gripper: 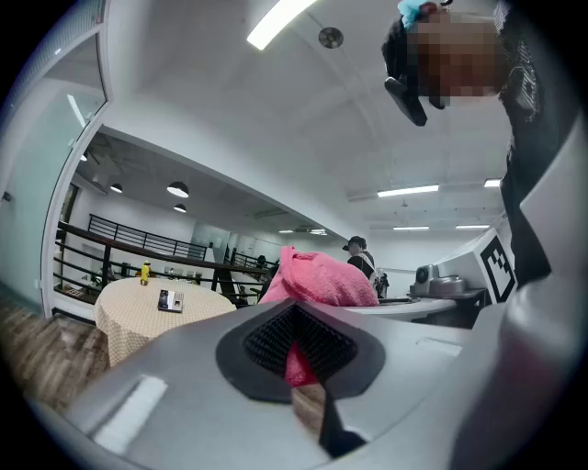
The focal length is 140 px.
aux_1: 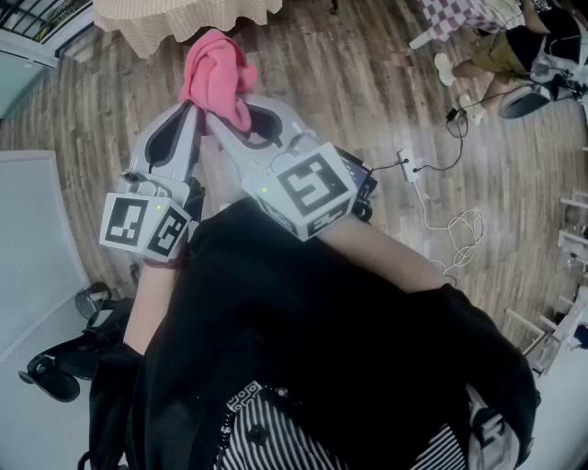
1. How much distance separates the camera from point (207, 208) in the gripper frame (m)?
6.79
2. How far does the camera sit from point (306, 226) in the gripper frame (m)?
8.06
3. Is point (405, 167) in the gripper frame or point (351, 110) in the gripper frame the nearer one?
point (351, 110) in the gripper frame
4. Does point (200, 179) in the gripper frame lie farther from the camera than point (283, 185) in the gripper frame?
Yes
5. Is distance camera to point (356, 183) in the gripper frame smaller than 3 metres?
No
